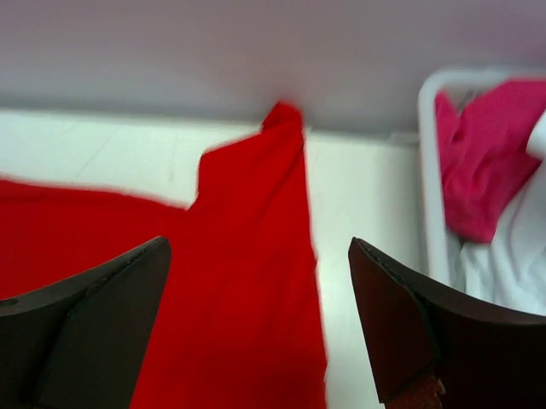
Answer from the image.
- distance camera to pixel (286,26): 272 mm
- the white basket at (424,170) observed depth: 270 mm
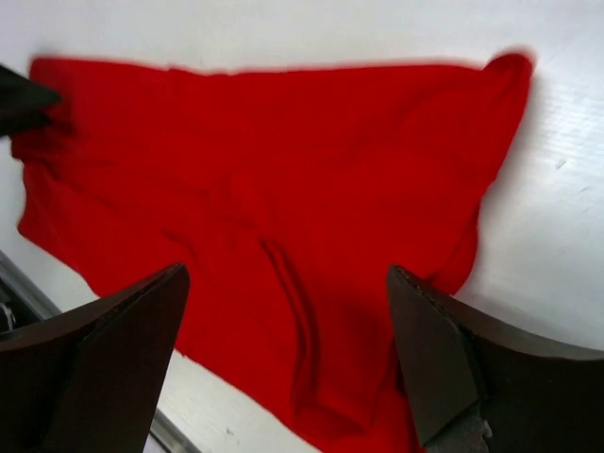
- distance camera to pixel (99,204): 411 mm
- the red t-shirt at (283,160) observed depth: 270 mm
